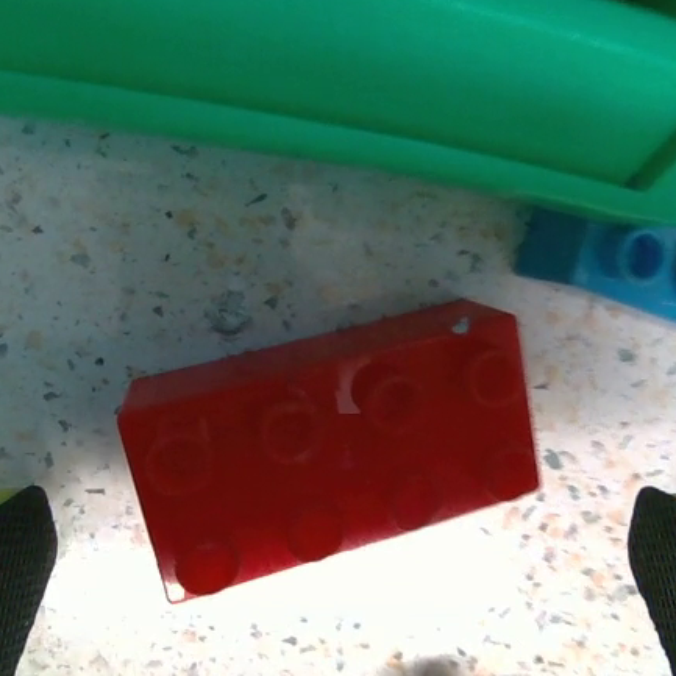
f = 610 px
The green bin @ (303, 52) or the skewed red brick @ (331, 450): which one is nearer the fingertips?
skewed red brick

